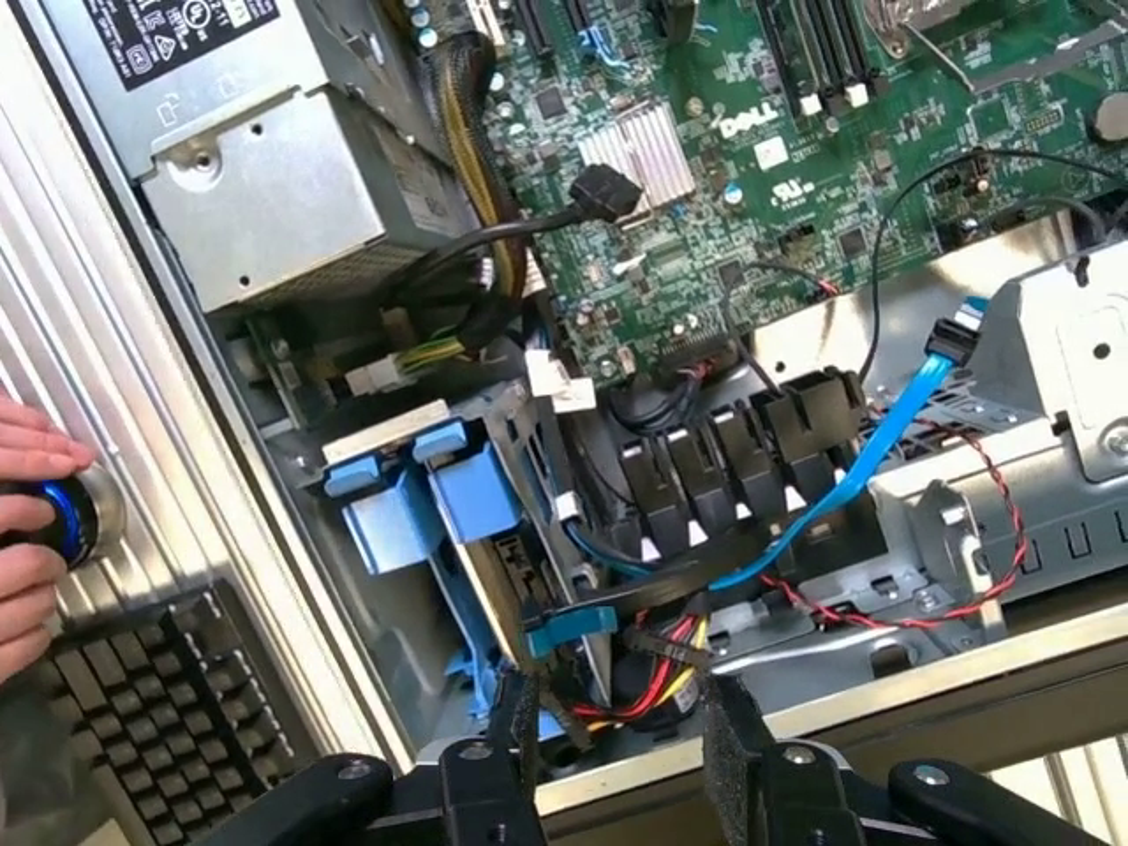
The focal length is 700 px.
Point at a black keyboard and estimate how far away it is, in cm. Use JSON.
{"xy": [170, 697], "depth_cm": 39.8}
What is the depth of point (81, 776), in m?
0.434
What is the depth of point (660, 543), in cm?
28.5
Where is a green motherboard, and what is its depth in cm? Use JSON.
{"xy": [778, 184], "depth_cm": 32.9}
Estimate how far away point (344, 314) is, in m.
0.283
